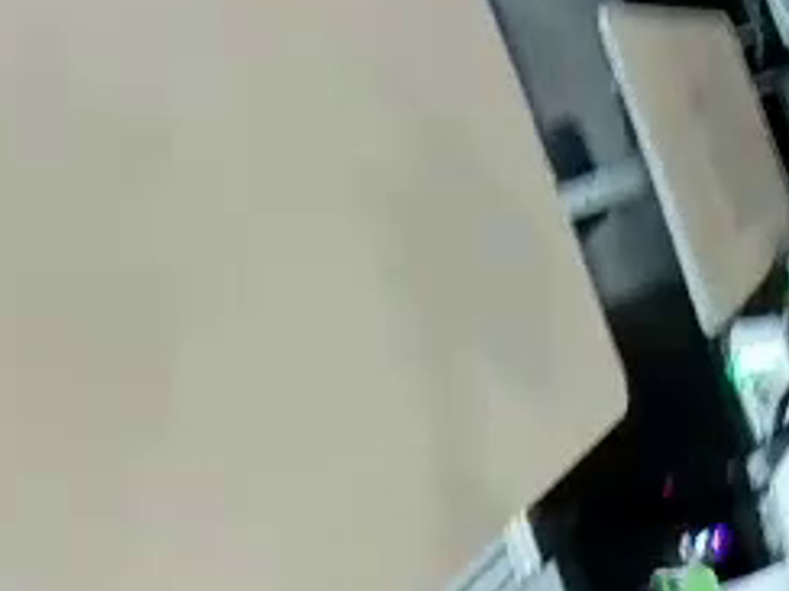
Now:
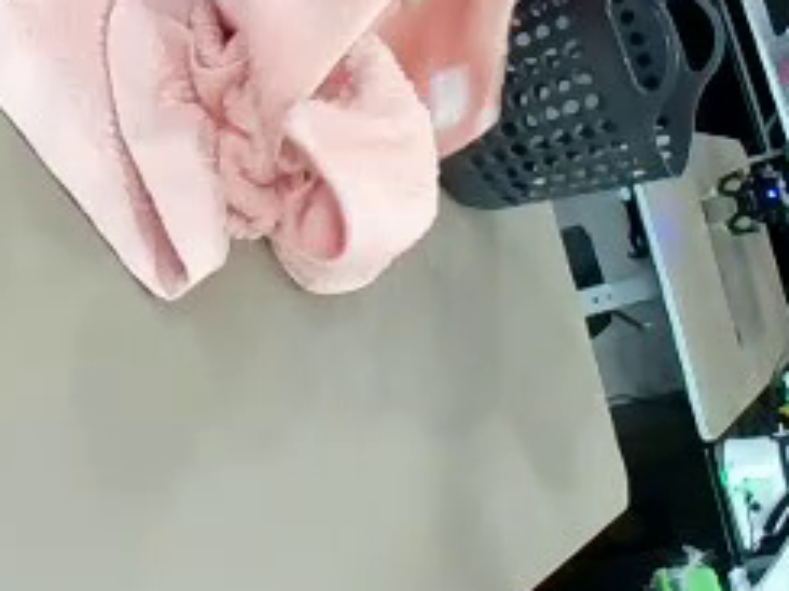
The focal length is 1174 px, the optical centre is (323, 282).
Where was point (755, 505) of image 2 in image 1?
[763, 396]
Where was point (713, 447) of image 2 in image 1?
[717, 341]
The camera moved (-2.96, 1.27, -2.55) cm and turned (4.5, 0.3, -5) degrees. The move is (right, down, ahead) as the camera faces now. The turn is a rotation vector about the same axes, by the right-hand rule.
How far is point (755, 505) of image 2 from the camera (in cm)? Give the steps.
Match in image 1: (763, 396)
Lens distortion: too large to triangulate
Depth by eye ≈ 208.7 cm
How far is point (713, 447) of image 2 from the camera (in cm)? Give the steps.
Match in image 1: (717, 341)
Lens distortion: too large to triangulate
Depth by eye ≈ 206.0 cm
